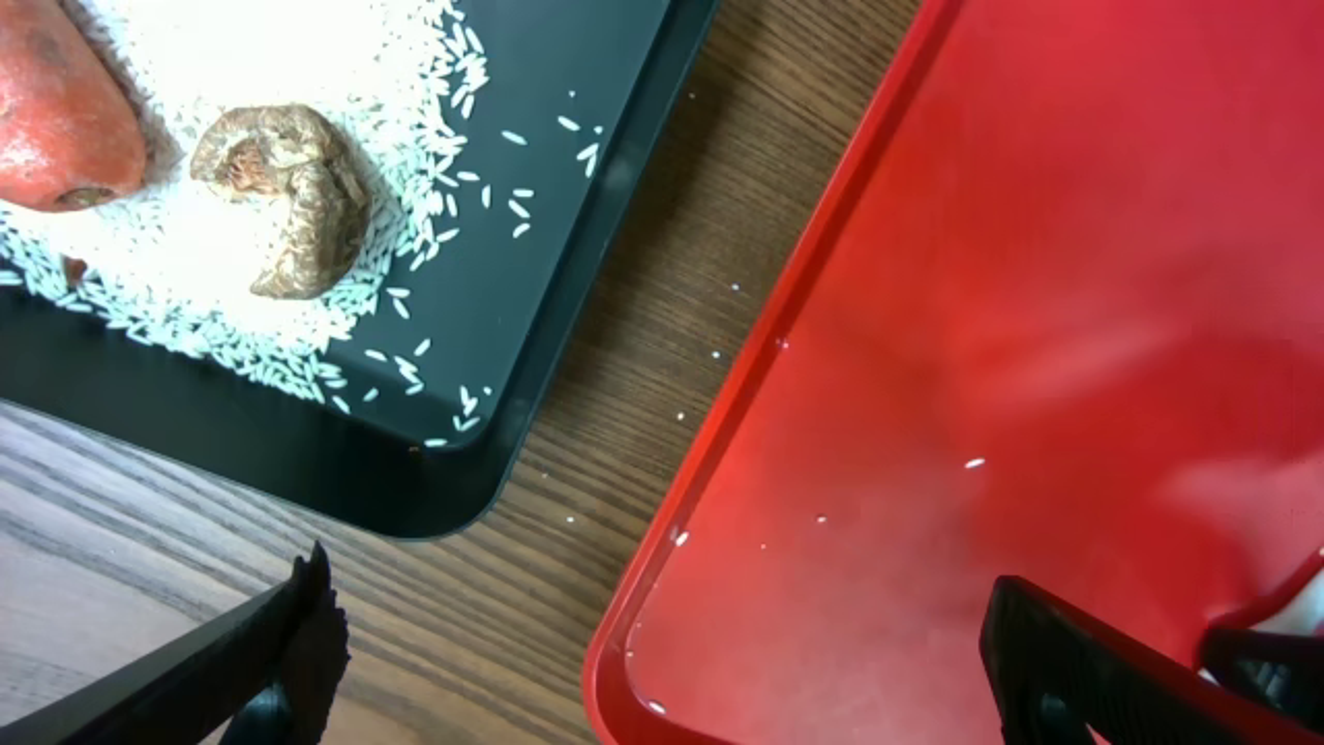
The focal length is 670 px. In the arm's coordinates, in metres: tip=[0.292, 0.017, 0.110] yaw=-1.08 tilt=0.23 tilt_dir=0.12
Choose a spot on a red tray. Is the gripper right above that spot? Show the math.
Red tray: at (1022, 396)
Going straight down, the gripper lands at: (627, 389)
Gap right in the image ≈ 0.133 m
Gap up in the image ≈ -0.003 m
Image right, in the arm's axes = (cos(yaw), sin(yaw)) = (cos(-1.08), sin(-1.08)) = (0.471, -0.882)
Image up, in the arm's axes = (-sin(yaw), cos(yaw)) = (0.882, 0.471)
Move = gap right × image right + gap up × image up = 0.133 × (0.471, -0.882) + (-0.003) × (0.882, 0.471) = (0.060, -0.119) m
Target = tip + move = (0.292, 0.017) + (0.060, -0.119) = (0.352, -0.102) m
Length of the move = √(0.060² + (-0.119)²) = 0.133 m
Lined up (within 0.02 m)? 0.133 ≥ 0.02, so no
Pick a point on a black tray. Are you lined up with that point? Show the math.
Black tray: at (342, 464)
Going straight down, the gripper lands at: (627, 389)
Gap right in the image ≈ -0.081 m
Gap up in the image ≈ -0.016 m
Image right, in the arm's axes = (cos(yaw), sin(yaw)) = (cos(-1.08), sin(-1.08)) = (0.471, -0.882)
Image up, in the arm's axes = (-sin(yaw), cos(yaw)) = (0.882, 0.471)
Move = gap right × image right + gap up × image up = -0.081 × (0.471, -0.882) + (-0.016) × (0.882, 0.471) = (-0.052, 0.064) m
Target = tip + move = (0.292, 0.017) + (-0.052, 0.064) = (0.240, 0.081) m
Length of the move = √((-0.052)² + 0.064²) = 0.082 m
Lined up (within 0.02 m)? 0.082 ≥ 0.02, so no
